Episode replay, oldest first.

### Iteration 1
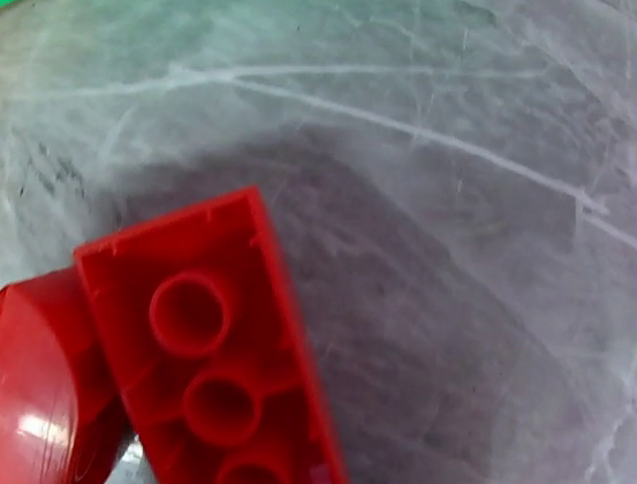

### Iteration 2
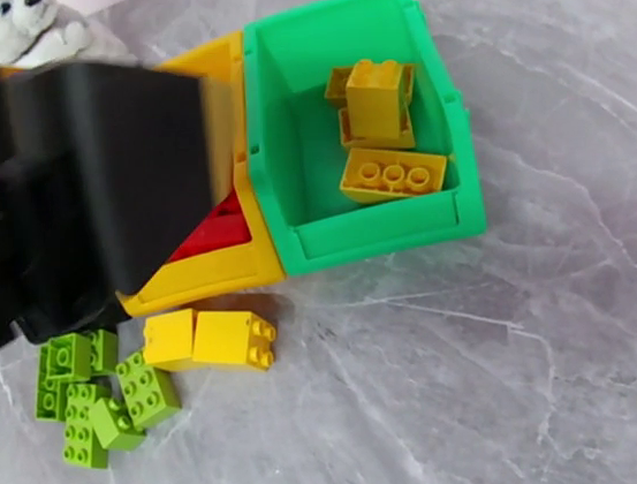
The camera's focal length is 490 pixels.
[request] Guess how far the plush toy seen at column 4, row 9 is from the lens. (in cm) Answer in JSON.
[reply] {"result_cm": 34.2}
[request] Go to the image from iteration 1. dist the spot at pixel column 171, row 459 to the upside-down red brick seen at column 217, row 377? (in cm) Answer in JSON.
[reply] {"result_cm": 1.8}
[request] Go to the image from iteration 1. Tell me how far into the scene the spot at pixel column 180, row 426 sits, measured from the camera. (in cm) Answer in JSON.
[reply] {"result_cm": 7.7}
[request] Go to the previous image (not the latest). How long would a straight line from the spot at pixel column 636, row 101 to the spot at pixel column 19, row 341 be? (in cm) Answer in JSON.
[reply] {"result_cm": 13.5}
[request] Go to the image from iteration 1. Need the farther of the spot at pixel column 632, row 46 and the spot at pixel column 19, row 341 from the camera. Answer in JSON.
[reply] {"result": "spot at pixel column 632, row 46"}
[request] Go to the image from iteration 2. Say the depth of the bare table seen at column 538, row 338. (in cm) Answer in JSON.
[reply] {"result_cm": 25.5}
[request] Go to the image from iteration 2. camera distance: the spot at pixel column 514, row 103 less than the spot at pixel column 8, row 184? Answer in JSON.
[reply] {"result": false}
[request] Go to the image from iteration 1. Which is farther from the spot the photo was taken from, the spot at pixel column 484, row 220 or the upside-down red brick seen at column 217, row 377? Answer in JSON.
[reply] {"result": "spot at pixel column 484, row 220"}
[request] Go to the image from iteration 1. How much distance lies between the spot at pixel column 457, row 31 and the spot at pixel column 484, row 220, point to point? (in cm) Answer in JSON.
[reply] {"result_cm": 4.0}
